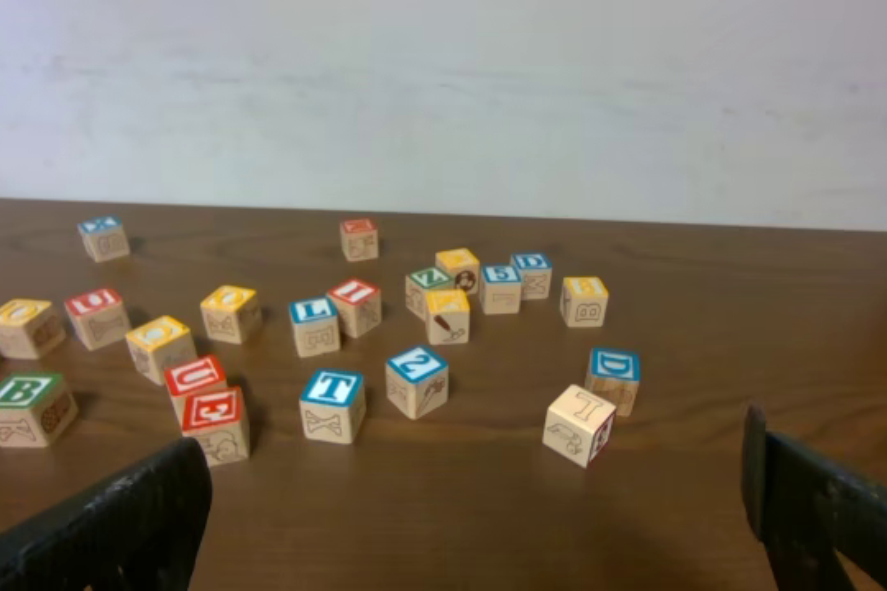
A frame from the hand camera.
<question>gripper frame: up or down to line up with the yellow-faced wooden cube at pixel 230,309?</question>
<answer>It's down.</answer>
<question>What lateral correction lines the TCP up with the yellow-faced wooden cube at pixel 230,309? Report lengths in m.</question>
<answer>That's 0.174 m to the left.</answer>
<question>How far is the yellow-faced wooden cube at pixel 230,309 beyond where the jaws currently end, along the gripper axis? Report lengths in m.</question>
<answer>0.268 m in the pointing direction.</answer>
